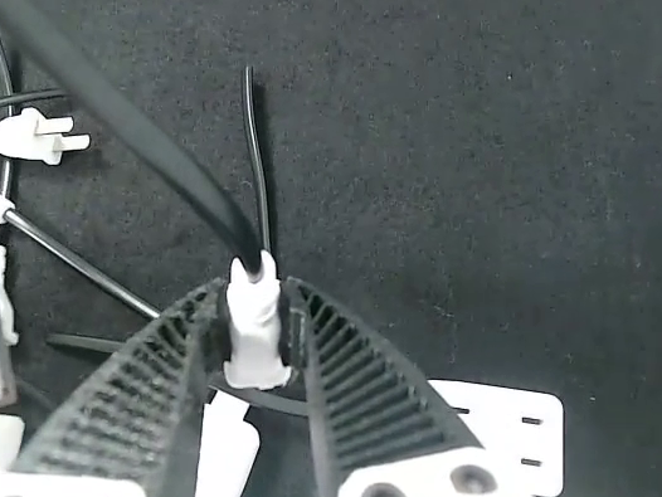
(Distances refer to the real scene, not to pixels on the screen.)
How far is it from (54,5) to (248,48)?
3.78 inches

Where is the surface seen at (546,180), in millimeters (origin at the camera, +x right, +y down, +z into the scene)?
(81, -26, 220)

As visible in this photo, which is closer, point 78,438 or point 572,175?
point 78,438

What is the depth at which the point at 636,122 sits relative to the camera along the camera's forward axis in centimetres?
22.6

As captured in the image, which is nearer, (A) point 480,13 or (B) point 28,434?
(B) point 28,434

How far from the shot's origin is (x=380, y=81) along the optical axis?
235mm

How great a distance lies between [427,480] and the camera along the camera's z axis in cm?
7.8

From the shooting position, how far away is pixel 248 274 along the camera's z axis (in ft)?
0.37

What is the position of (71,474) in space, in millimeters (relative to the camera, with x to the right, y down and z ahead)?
(-36, 31, 78)

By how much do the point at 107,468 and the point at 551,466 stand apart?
0.496 feet

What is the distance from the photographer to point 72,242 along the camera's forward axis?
21.8 centimetres

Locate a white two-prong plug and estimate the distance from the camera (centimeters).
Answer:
[254, 345], 12.3 centimeters

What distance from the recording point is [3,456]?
0.19 metres

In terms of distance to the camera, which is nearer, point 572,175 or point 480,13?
point 572,175

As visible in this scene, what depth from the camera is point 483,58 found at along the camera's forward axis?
0.24 m

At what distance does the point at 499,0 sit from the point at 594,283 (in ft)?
0.41

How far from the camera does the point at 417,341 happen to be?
20.3 centimetres

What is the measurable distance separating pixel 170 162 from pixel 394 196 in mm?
140
